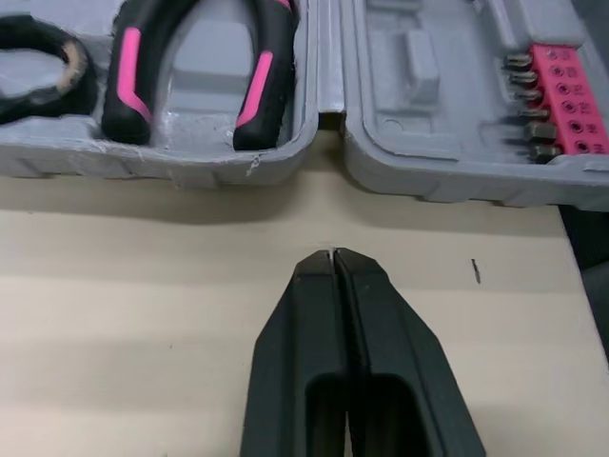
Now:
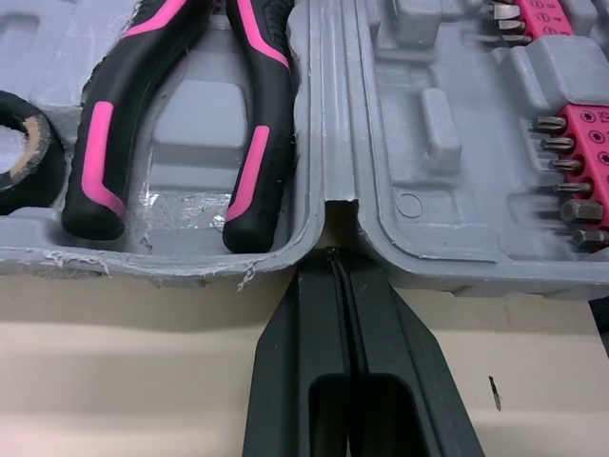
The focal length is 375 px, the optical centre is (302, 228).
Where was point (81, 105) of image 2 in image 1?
[112, 35]
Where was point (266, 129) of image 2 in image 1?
[270, 54]
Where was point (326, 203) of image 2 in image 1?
[320, 114]
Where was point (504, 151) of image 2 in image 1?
[477, 84]
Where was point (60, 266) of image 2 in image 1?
[104, 153]
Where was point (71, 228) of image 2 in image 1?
[108, 132]
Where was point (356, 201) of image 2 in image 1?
[344, 111]
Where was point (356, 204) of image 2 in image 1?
[344, 114]
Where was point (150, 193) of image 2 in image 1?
[170, 114]
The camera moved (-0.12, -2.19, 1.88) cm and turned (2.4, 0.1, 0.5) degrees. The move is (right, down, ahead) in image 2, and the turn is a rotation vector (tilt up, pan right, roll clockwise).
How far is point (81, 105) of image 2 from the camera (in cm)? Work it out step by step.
Match in image 1: (112, 35)
Lens distortion: small
Without the rotation = (112, 35) rotated by (-2.4, -0.1, -0.5) degrees = (113, 56)
Parallax in y = 56 - 105 = -49 px
Pixels from centre = 56 - 228 = -172 px
Depth = (focal length * move down - pixels from centre * move ahead) / parallax = (375 * (-2.19) - (-172) * 1.88) / (-49) = (-821.25 - (-323.36)) / (-49) = -497.89 / (-49) = 10.2 cm
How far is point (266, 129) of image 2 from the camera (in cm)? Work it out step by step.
Match in image 1: (270, 54)
Lens distortion: small
Without the rotation = (270, 54) rotated by (-2.4, -0.1, -0.5) degrees = (269, 73)
Parallax in y = 73 - 129 = -56 px
Pixels from centre = 73 - 228 = -155 px
Depth = (focal length * move down - pixels from centre * move ahead) / parallax = (375 * (-2.19) - (-155) * 1.88) / (-56) = (-821.25 - (-291.4)) / (-56) = -529.85 / (-56) = 9.5 cm
